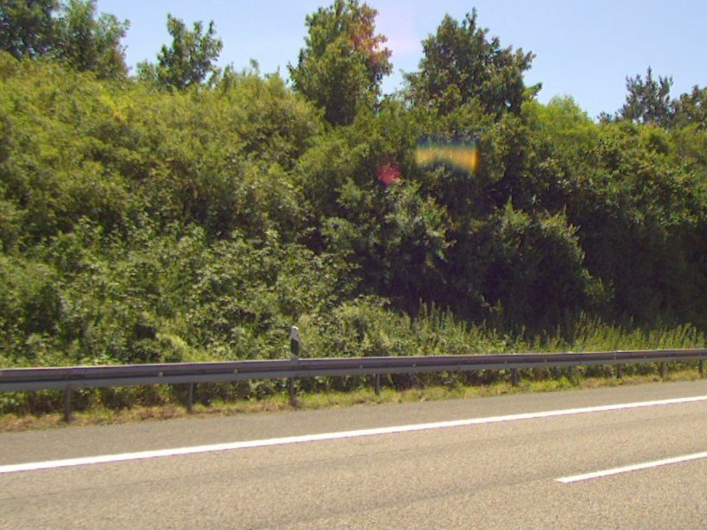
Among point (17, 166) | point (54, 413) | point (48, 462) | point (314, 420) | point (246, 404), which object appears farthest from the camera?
point (17, 166)

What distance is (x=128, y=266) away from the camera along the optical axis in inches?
707

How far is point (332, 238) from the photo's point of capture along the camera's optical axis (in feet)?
73.3

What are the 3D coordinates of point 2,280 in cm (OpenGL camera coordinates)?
(-628, -30, -1567)

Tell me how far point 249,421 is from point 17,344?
5306 millimetres

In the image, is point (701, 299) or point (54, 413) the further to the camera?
point (701, 299)

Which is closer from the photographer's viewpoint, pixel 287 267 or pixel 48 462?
pixel 48 462

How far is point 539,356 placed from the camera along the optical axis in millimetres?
18898

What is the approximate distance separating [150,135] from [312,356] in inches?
380

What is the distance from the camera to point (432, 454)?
916cm

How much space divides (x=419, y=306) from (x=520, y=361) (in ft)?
17.8

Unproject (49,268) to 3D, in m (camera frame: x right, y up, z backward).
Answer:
(-5.57, -0.06, -16.05)

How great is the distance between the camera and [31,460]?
910cm

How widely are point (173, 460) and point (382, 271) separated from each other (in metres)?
13.5

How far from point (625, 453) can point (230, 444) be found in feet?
15.1

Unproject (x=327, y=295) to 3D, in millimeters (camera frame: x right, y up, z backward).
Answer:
(-577, -695, -19862)

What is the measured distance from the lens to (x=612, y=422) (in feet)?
38.9

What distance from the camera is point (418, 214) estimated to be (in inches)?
888

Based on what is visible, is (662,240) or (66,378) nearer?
(66,378)

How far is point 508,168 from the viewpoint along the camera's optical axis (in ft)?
88.5

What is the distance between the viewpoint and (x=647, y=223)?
1143 inches

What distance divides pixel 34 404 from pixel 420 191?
12746 mm

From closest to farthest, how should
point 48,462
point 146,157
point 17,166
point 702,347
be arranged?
point 48,462
point 17,166
point 146,157
point 702,347
